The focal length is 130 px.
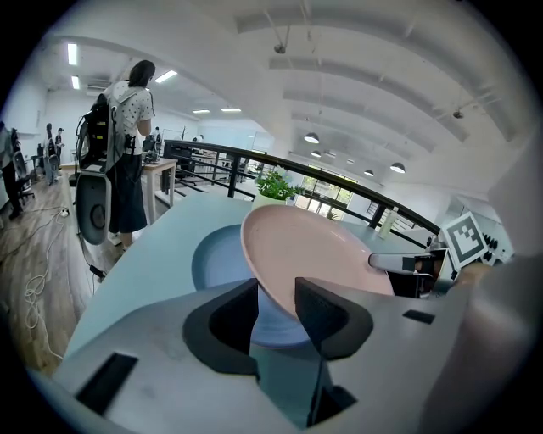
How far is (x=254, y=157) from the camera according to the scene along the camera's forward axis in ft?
3.713

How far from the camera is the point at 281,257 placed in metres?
0.145

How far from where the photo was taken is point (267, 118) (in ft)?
12.178

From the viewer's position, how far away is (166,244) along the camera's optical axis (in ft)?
0.686

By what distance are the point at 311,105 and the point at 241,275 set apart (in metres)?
5.526

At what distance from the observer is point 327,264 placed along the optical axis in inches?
6.67

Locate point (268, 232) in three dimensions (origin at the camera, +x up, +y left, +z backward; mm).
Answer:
(-22, 8, -161)

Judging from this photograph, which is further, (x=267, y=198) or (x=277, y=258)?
(x=267, y=198)

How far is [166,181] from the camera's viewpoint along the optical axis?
6.104 feet

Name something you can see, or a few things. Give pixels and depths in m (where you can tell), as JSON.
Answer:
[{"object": "person", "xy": [128, 128]}, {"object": "pink plate", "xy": [314, 253], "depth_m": 0.168}, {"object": "blue plate", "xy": [215, 258], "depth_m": 0.201}]

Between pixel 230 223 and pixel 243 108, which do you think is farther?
pixel 243 108

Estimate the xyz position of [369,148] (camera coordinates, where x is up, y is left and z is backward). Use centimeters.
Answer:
(303.7, -428.3, -462.4)

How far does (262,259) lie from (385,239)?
3.056 feet

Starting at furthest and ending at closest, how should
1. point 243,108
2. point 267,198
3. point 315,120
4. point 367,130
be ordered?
point 315,120, point 367,130, point 243,108, point 267,198

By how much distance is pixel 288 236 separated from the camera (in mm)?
174

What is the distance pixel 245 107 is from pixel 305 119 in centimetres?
317.1

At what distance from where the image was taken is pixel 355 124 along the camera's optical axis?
3659 millimetres

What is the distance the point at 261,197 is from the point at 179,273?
0.318m
